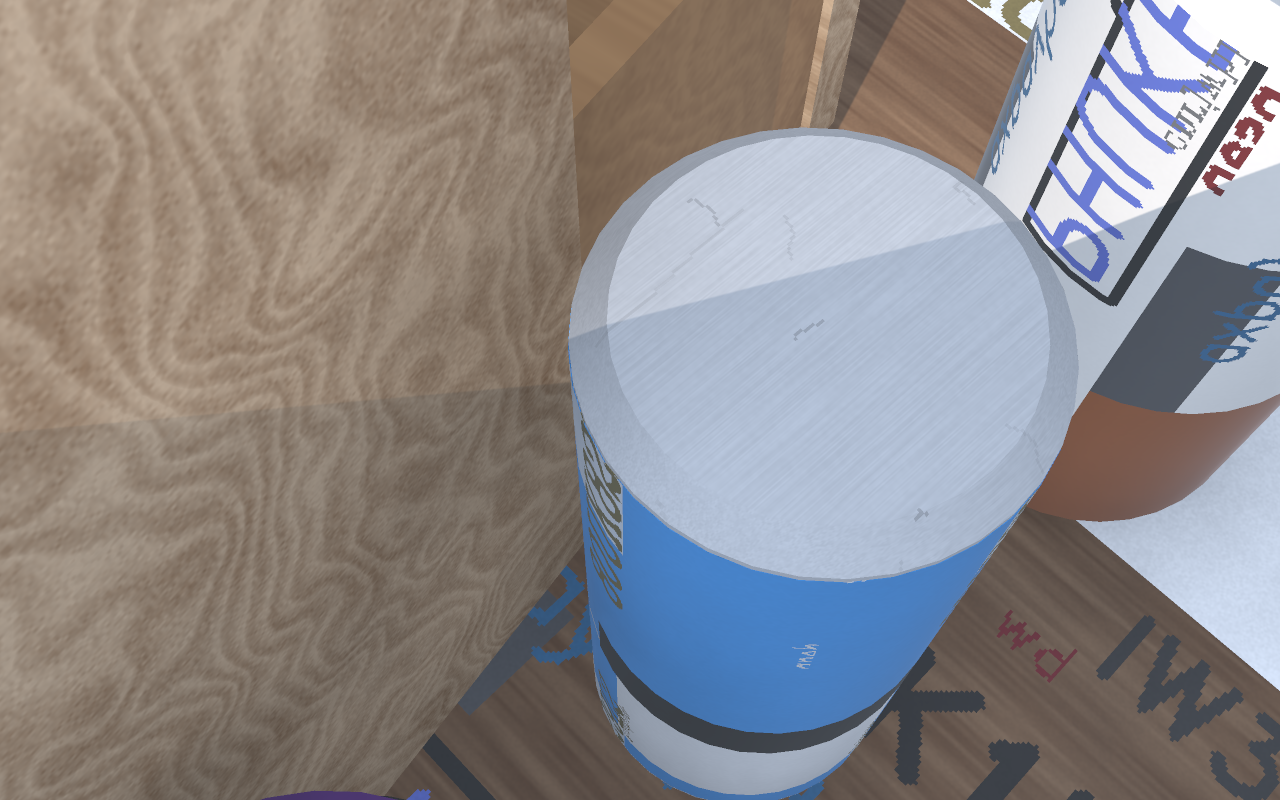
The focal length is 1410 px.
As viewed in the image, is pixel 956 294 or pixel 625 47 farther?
pixel 625 47

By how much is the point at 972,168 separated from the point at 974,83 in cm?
2.4

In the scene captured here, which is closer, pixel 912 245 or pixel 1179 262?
pixel 912 245

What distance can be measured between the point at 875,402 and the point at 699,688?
2.36 inches

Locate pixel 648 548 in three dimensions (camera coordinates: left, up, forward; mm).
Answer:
(-1, -16, 149)

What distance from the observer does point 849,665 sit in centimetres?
16.7

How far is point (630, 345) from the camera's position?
142mm

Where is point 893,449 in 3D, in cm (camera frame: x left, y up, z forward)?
(-2.5, -0.5, 13.7)

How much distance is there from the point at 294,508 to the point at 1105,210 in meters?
0.12

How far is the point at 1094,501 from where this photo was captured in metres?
0.26

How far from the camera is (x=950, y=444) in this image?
5.42 inches

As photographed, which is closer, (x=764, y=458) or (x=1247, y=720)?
(x=764, y=458)

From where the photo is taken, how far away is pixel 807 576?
0.446 feet

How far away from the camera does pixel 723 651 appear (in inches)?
6.49

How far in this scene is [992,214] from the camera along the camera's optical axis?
0.489 feet

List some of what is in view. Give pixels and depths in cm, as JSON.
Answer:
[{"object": "can", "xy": [799, 441], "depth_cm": 13.8}]

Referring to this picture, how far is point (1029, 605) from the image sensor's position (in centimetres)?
27.0
